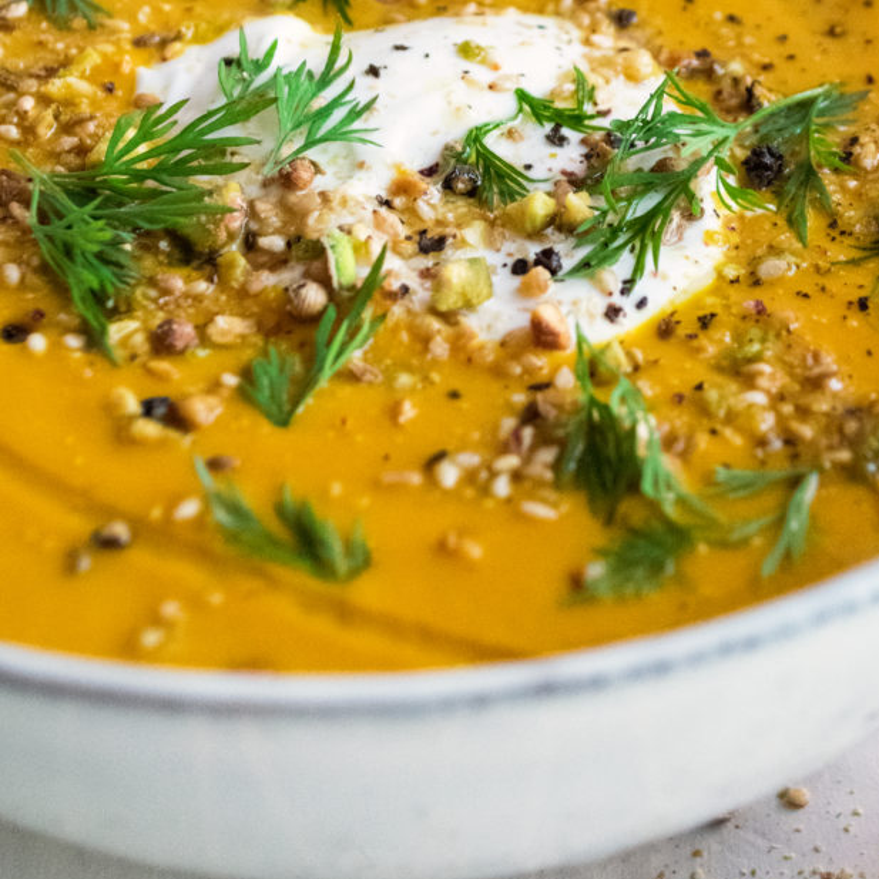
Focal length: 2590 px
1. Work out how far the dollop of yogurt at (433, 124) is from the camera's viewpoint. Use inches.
About 12.3 in from the camera.
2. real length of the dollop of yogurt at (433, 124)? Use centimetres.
It comes to about 6.8 cm.
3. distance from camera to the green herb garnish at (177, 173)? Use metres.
Depth: 0.300 m.
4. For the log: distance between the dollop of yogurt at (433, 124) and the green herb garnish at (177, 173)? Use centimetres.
Looks like 3.2 cm.
